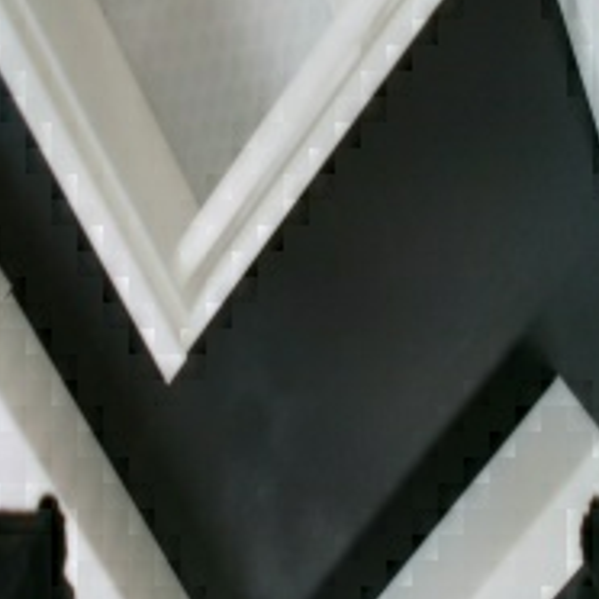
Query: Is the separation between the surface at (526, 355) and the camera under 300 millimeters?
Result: Yes
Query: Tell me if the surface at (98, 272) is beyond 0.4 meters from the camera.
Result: No
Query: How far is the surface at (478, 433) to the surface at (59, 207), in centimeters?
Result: About 17.0 centimeters apart.
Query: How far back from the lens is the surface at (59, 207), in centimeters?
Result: Roughly 18.4 centimeters from the viewpoint.
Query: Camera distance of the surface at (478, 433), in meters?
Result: About 0.210 meters from the camera.
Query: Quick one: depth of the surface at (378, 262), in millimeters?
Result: 195 millimeters or so.
